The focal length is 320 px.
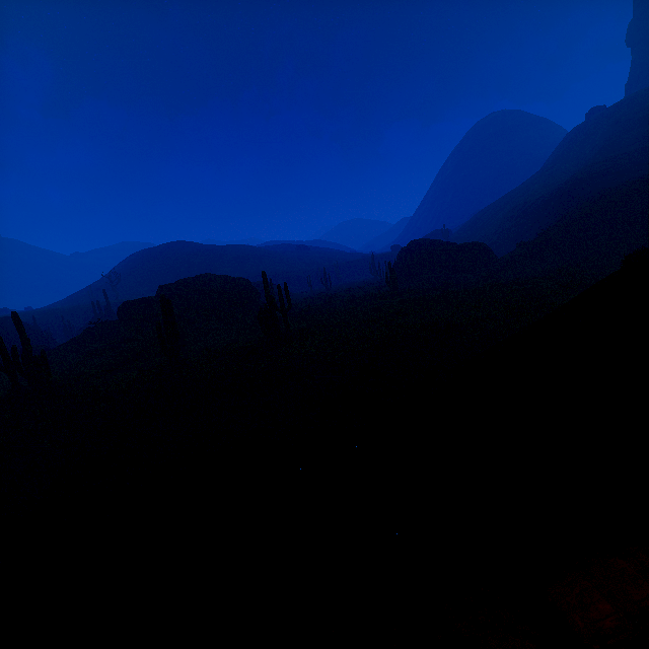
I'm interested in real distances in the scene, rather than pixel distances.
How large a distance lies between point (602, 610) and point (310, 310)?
26.6 meters

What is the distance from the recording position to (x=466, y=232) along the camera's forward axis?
239 ft

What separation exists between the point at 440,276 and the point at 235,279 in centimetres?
2181

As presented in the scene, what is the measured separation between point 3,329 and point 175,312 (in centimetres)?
2935

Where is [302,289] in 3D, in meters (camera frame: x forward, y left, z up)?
(72.12, 4.85, 7.78)

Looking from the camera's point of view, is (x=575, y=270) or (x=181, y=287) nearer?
(x=575, y=270)

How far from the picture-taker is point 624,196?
2994 centimetres

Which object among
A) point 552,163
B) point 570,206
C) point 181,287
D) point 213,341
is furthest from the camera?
point 552,163

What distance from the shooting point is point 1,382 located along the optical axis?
770 inches

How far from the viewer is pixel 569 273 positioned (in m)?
22.8

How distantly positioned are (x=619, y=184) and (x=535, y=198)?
19.3 meters

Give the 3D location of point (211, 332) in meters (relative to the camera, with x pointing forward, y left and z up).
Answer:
(25.06, 8.73, -0.59)

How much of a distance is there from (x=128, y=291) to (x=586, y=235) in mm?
79859

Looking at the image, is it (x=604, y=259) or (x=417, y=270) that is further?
(x=417, y=270)

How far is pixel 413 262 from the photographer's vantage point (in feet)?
123

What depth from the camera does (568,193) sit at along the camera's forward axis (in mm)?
41031

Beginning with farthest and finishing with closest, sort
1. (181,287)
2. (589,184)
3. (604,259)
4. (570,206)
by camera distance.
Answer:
(589,184) > (570,206) > (181,287) > (604,259)

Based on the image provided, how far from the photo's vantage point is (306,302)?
38.2m

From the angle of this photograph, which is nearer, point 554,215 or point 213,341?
point 213,341

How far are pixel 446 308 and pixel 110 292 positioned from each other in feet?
255

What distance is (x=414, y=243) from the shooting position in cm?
3959

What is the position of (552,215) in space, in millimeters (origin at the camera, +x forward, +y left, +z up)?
(38906, -27295, 13070)

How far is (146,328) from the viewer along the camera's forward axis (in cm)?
2517
